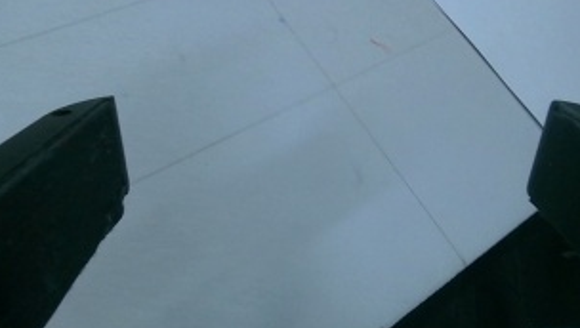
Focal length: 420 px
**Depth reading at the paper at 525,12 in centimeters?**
26.0

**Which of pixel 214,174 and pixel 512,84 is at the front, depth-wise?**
pixel 214,174

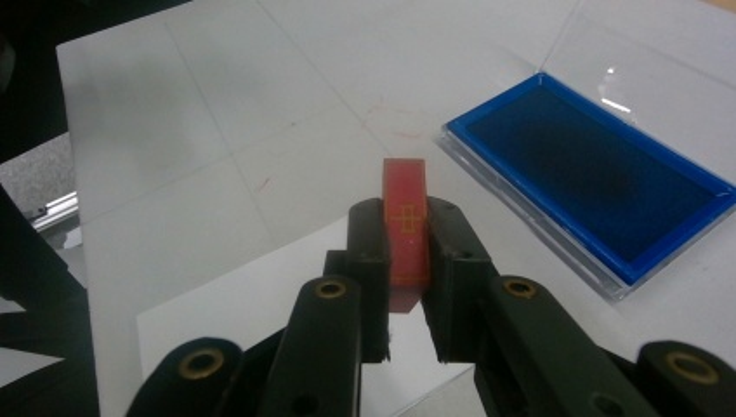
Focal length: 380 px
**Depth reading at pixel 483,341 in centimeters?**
7.3

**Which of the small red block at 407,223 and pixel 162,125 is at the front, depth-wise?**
small red block at 407,223

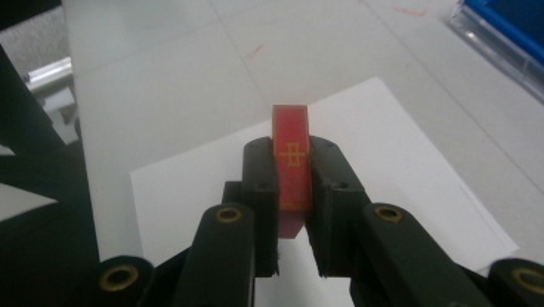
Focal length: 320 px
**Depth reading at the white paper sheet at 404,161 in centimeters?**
16.1

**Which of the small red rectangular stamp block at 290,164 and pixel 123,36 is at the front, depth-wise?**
small red rectangular stamp block at 290,164

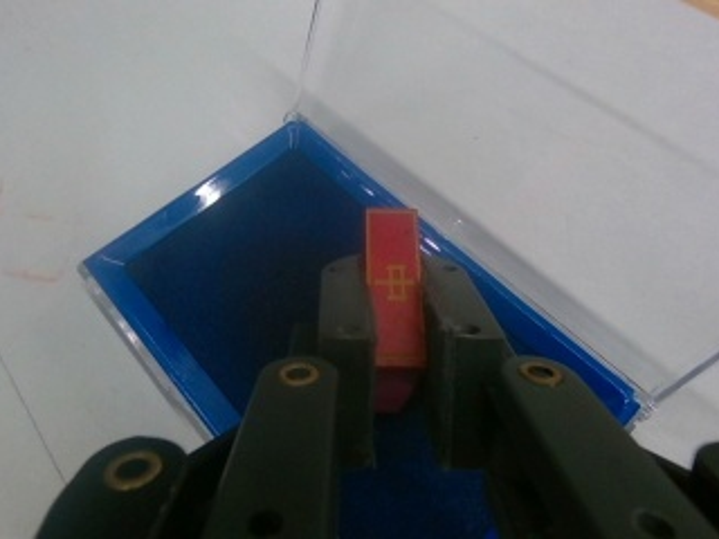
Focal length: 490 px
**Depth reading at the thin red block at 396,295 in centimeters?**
9.4

